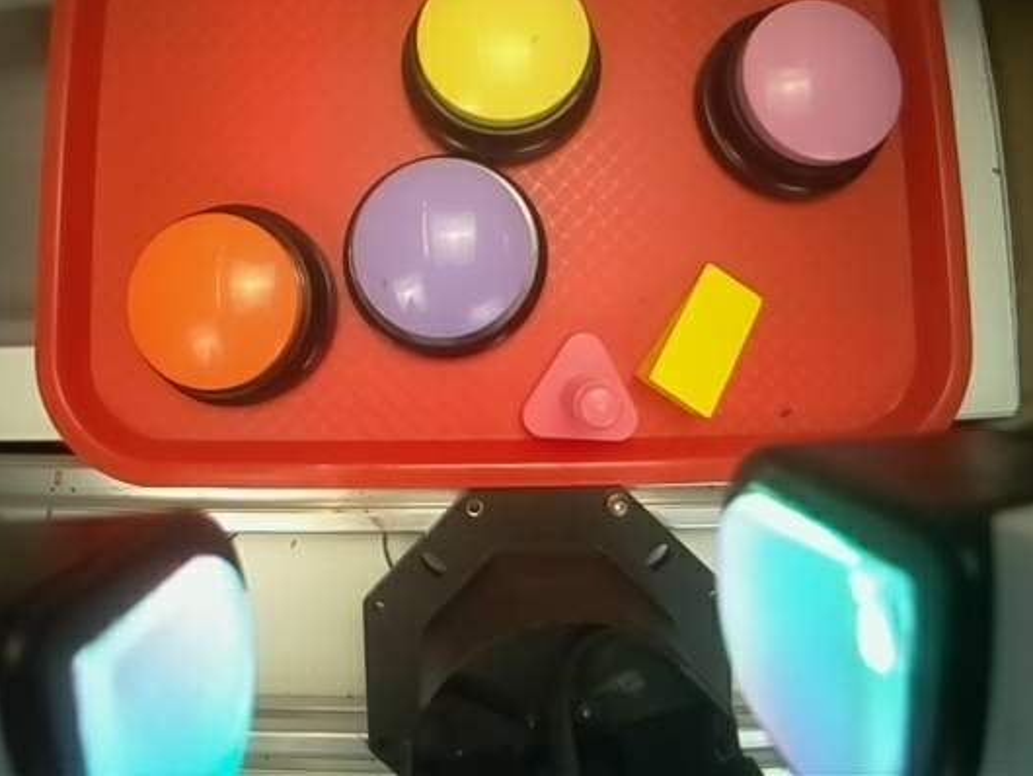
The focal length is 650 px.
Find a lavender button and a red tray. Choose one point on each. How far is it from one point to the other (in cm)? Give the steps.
Lavender button: pixel (449, 250), depth ~ 24.7 cm
Red tray: pixel (254, 16), depth ~ 28.7 cm
Gap across the image ~ 14.5 cm
Depth gap = 28.7 - 24.7 = 4.0 cm
Total distance = sqrt(gap across the image**2 + depth gap**2) = sqrt(14.5**2 + 4.0**2) = 15.0 cm
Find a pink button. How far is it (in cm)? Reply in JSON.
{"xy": [802, 96], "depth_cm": 25.5}
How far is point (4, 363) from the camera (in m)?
0.276
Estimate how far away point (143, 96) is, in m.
0.283
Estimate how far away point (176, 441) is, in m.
0.273
